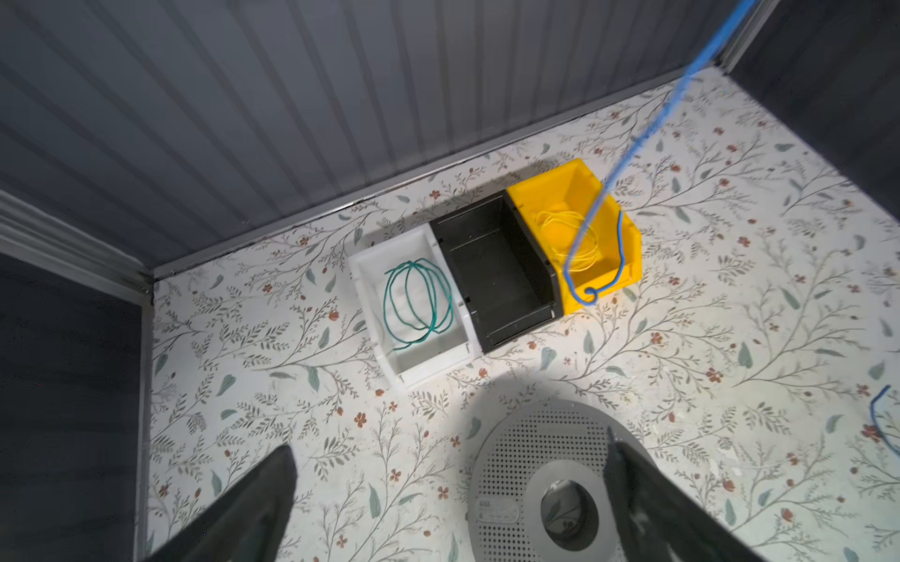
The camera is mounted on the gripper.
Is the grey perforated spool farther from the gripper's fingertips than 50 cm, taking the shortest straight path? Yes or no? No.
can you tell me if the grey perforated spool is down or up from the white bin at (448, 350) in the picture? Down.
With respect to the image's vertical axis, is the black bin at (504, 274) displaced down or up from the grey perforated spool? Up.
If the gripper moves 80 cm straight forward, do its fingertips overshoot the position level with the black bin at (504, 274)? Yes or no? Yes.
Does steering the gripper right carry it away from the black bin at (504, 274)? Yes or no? No.
